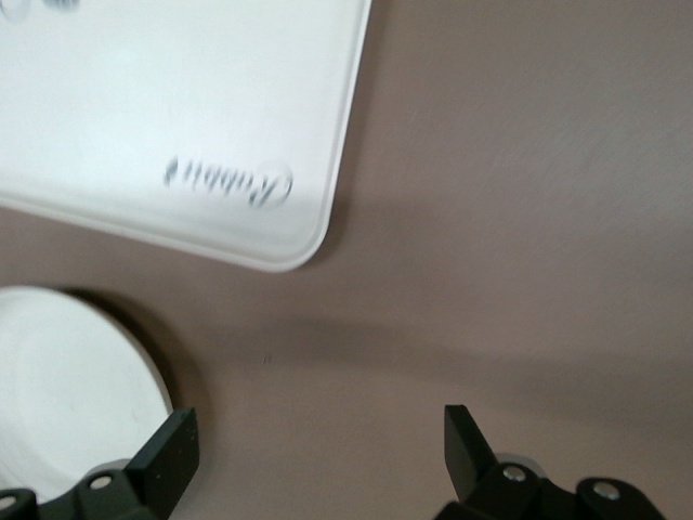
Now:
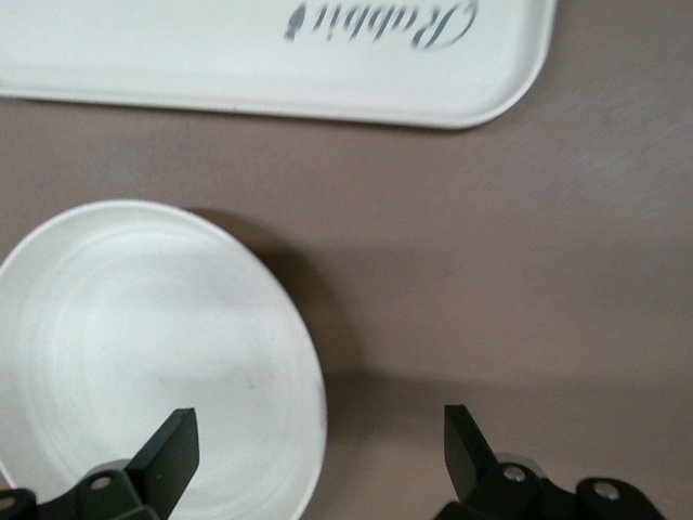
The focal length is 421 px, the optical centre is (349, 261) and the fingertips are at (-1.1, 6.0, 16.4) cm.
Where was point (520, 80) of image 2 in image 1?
[314, 241]
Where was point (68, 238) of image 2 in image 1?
out of view
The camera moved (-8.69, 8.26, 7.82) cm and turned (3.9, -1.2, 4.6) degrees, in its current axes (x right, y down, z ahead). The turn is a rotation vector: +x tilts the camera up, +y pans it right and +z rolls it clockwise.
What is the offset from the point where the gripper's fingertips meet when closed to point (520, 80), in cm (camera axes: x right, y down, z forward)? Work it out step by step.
Match in image 1: (314, 241)
Lens distortion: small
With the camera's turn undone = (314, 241) rotated by (-3.9, 1.2, -4.6) degrees = (323, 272)
Parallax in x = 323 − 520 = -197 px
Pixels from centre = 323 − 349 = -26 px
Depth = (focal length × move right − pixels from centre × move ahead) / parallax = (421 × (-8.69) − (-26) × 7.82) / (-197) = (-3658.49 − (-203.32)) / (-197) = -3455.17 / (-197) = 17.5 cm
Right of the camera = (x − centre x) × depth / focal length = (520 − 349) × 17.5 / 421 = 7.1 cm
Down from the camera = (y − centre y) × depth / focal length = (80 − 261) × 17.5 / 421 = -7.5 cm
Offset = (right, down, depth) − fingertips = (7.1, -7.5, 17.5) − (-1.1, 6.0, 16.4) = (8.2, -13.5, 1.1) cm
Would the fingertips close on that exact spot? no
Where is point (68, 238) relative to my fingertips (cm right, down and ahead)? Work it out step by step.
Match in image 1: out of view, so can't triangulate
Depth by eye ≈ 21.5 cm
Right of the camera ≈ -14.5 cm
Down from the camera ≈ -1.2 cm
Offset = (right, down, depth) − fingertips = (-14.5, -1.2, 21.5) − (-1.1, 6.0, 16.4) = (-13.4, -7.2, 5.1) cm
Would the fingertips close on that exact spot? no
